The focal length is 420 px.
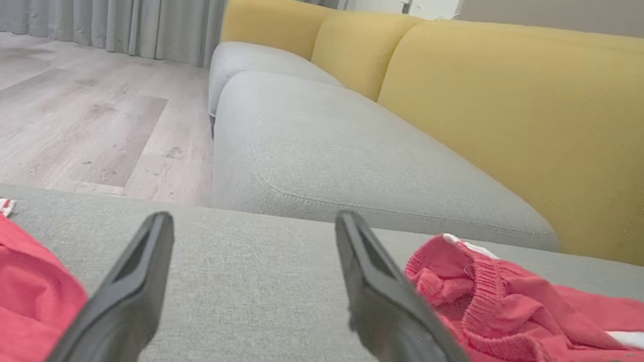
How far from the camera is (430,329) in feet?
0.245

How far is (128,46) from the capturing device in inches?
125.71

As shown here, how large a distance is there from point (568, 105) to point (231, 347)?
85.1 cm

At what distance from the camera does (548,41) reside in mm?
998

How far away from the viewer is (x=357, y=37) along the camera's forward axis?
1977 millimetres

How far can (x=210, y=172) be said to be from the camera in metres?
1.412

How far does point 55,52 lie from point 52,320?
3.109 metres

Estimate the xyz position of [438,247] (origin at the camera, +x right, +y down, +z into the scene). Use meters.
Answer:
(0.089, 0.052, 0.339)

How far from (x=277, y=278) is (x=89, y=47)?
341.4 cm

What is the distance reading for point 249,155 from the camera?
2.373 ft

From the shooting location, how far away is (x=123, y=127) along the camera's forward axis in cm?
159.6

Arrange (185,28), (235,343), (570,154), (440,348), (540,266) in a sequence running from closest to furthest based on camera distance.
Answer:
(440,348), (235,343), (540,266), (570,154), (185,28)

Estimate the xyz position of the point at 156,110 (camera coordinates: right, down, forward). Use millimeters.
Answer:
(-801, -345, 1932)

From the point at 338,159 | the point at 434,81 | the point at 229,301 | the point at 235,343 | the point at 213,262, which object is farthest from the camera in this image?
the point at 434,81

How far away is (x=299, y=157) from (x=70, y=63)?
2.432 meters

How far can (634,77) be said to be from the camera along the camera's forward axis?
0.771 metres

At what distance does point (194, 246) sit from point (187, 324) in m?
0.095

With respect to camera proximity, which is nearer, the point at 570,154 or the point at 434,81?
the point at 570,154

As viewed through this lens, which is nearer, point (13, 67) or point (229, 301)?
point (229, 301)

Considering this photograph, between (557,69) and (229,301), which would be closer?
(229,301)

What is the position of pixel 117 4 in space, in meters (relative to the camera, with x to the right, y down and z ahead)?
(-1.594, -1.396, 3.063)

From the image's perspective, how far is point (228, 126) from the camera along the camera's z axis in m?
0.998

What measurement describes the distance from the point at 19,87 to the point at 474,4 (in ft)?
6.640
